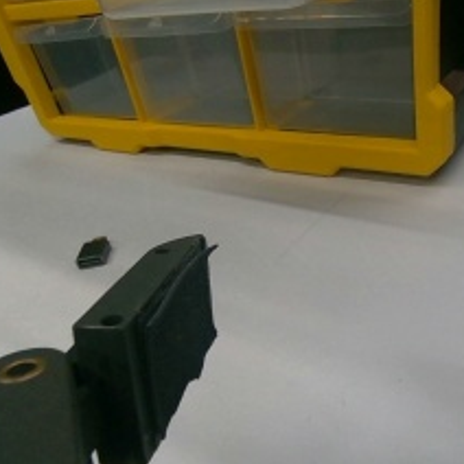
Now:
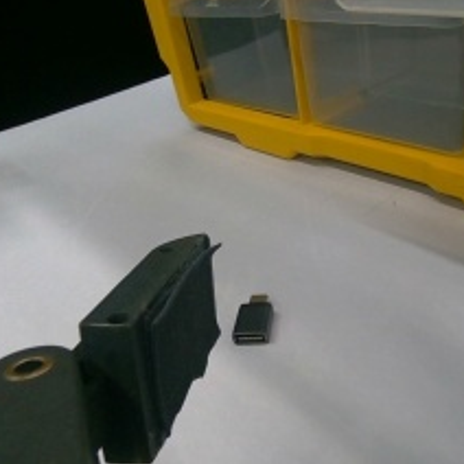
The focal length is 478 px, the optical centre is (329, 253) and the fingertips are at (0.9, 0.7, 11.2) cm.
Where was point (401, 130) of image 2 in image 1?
[212, 115]
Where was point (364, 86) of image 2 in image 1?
[196, 92]
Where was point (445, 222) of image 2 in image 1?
[247, 176]
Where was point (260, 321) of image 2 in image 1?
[99, 252]
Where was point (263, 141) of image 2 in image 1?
[113, 141]
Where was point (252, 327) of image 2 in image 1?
[92, 255]
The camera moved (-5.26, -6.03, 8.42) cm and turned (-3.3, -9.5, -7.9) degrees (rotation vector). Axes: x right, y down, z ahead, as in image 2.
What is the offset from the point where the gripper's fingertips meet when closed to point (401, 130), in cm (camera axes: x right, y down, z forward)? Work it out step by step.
Match in image 1: (212, 115)
Lens distortion: small
Without the rotation = (212, 115) rotated by (3.3, 9.5, 7.9) degrees = (313, 79)
Shift in x = 313 - 401 = -88 px
Pixels from centre = 313 - 329 = -16 px
Depth = (focal length * move right - pixels from centre * move ahead) / shift = (478 * (-5.26) - (-16) * 8.42) / (-88) = (-2514.28 - (-134.72)) / (-88) = -2379.56 / (-88) = 27.0 cm
Right of the camera = (x - centre x) * depth / focal length = (401 - 329) * 27.0 / 478 = 4.1 cm
Down from the camera = (y - centre y) * depth / focal length = (130 - 253) * 27.0 / 478 = -6.9 cm
Offset = (right, down, depth) - fingertips = (4.1, -6.9, 27.0) - (0.9, 0.7, 11.2) = (3.2, -7.6, 15.8) cm
Would closing now pinch that exact spot? no
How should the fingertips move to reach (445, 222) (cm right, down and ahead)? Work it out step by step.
Match in image 1: (247, 176)
Lens distortion: small
Without the rotation = (247, 176) rotated by (3.3, 9.5, 7.9) degrees = (340, 144)
Shift in x = 340 - 445 = -105 px
Pixels from centre = 340 - 329 = 11 px
Depth = (focal length * move right - pixels from centre * move ahead) / shift = (478 * (-5.26) - 11 * 8.42) / (-105) = (-2514.28 - 92.62) / (-105) = -2606.9 / (-105) = 24.8 cm
Right of the camera = (x - centre x) * depth / focal length = (445 - 329) * 24.8 / 478 = 6.0 cm
Down from the camera = (y - centre y) * depth / focal length = (222 - 253) * 24.8 / 478 = -1.6 cm
Offset = (right, down, depth) - fingertips = (6.0, -1.6, 24.8) - (0.9, 0.7, 11.2) = (5.1, -2.3, 13.6) cm
Would closing now pinch that exact spot? no
